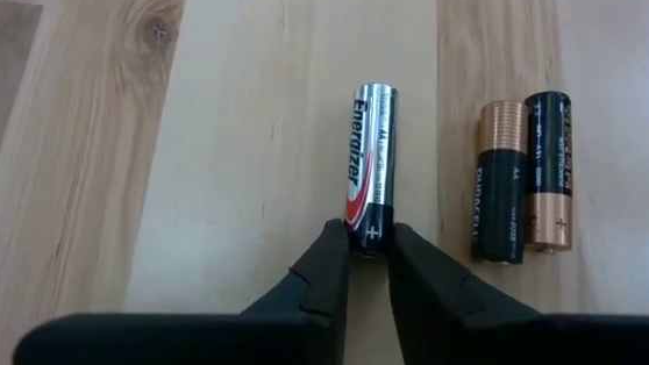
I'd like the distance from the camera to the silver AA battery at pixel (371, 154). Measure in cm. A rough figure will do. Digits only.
10
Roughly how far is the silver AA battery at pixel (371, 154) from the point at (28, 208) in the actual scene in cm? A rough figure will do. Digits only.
10
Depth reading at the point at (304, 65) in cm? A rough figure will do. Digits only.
12
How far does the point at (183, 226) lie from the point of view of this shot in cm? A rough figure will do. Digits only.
11
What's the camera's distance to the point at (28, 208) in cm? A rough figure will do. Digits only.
11
